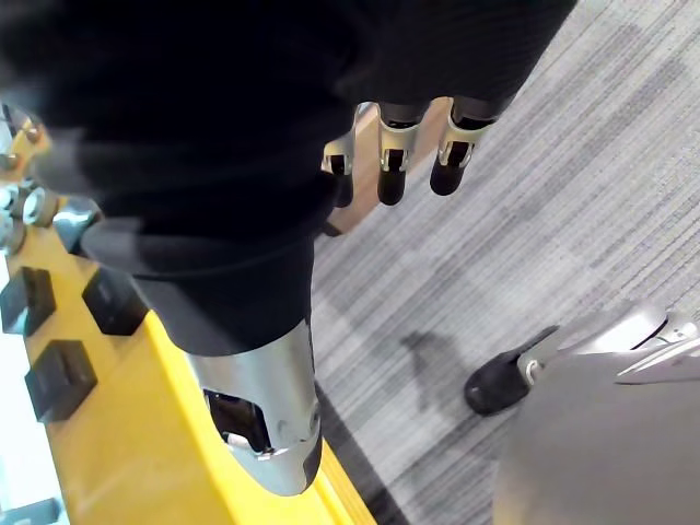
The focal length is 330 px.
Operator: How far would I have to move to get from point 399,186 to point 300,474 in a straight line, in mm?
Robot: 148 mm
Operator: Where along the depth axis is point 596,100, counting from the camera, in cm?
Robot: 56.1 cm
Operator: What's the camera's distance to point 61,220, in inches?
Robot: 25.2 in
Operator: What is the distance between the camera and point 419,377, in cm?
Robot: 59.0 cm
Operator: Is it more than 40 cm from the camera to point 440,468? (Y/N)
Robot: Y
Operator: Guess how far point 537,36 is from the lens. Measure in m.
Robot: 0.068 m
